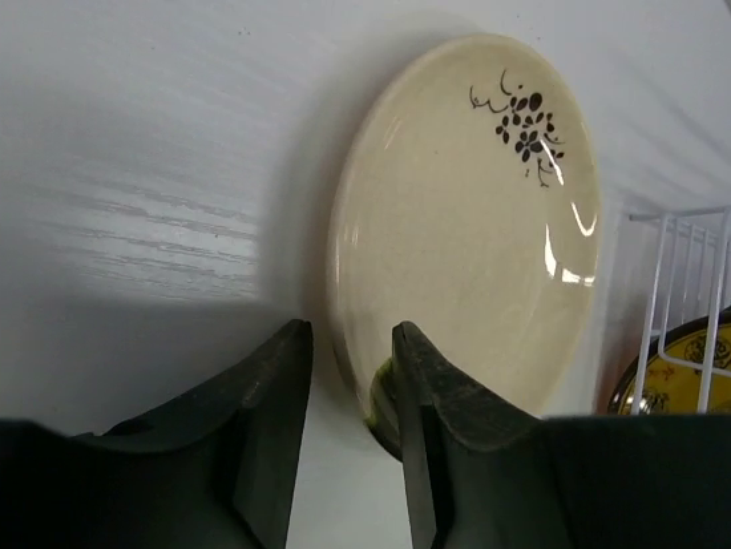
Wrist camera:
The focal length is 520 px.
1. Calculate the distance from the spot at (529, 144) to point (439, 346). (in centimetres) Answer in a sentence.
They're about 8.8 cm apart.
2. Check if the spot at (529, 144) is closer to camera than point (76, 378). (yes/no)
No
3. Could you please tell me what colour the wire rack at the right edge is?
The wire rack is white.
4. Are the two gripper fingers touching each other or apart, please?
They are apart.
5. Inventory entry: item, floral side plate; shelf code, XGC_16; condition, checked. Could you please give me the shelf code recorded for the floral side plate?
XGC_16
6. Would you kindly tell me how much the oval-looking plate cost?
I'm sorry, but the photo can't show what the plate cost.
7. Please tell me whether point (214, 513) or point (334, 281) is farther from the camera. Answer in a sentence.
The farther one is point (334, 281).
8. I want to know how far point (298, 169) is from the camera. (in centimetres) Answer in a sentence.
The depth is 14.1 cm.
